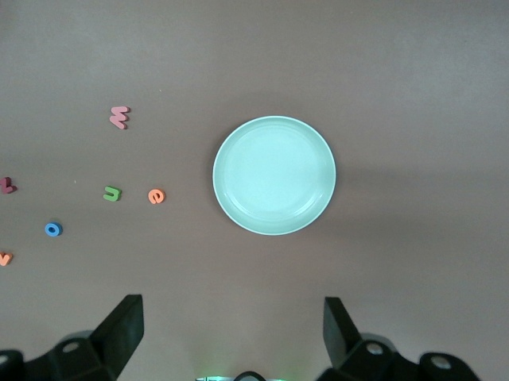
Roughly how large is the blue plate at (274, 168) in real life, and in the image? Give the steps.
Real size ≈ 19.8 cm
Edge pixels: (212, 175), (335, 175)
Apparent size = 335 - 212 = 123 px
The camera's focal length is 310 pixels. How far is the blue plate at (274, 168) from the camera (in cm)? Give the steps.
Distance from the camera = focal length · real size / apparent size = 310 · 19.8 / 123 = 49.9 cm
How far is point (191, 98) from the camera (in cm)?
48.4
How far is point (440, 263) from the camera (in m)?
0.58
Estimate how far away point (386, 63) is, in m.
0.47
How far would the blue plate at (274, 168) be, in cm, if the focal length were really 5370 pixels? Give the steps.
Distance from the camera = focal length · real size / apparent size = 5370 · 19.8 / 123 = 864.4 cm
